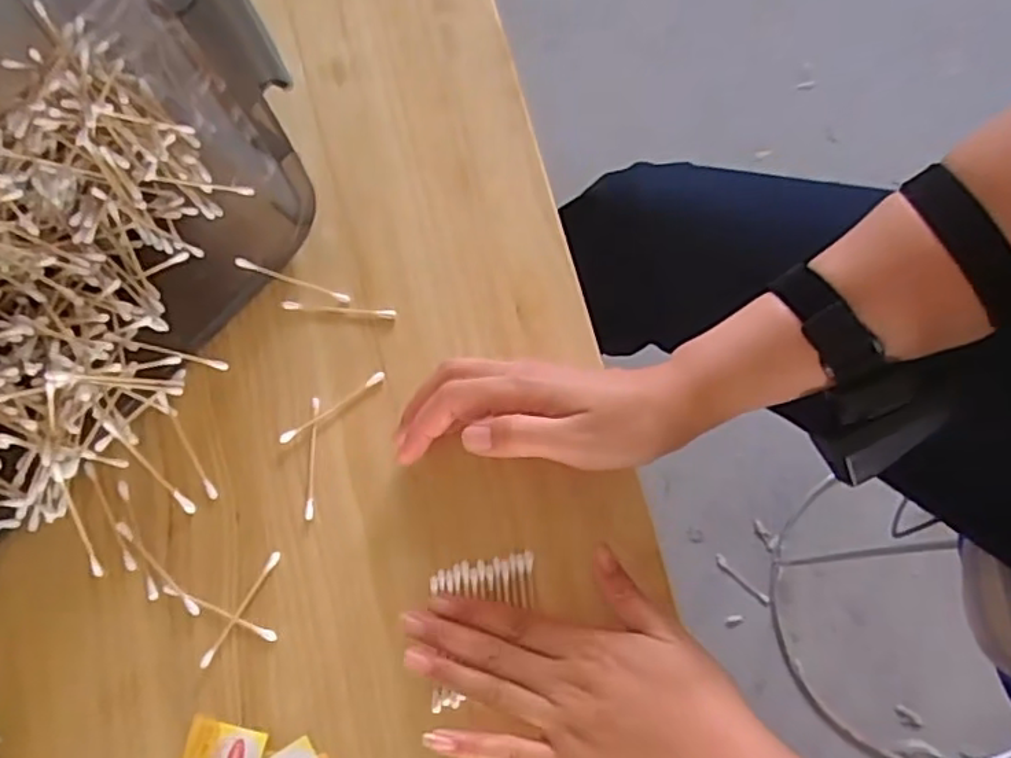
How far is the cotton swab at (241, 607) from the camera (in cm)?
43.6
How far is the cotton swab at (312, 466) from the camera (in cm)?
45.6
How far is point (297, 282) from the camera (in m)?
0.478
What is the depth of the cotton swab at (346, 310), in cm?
47.9
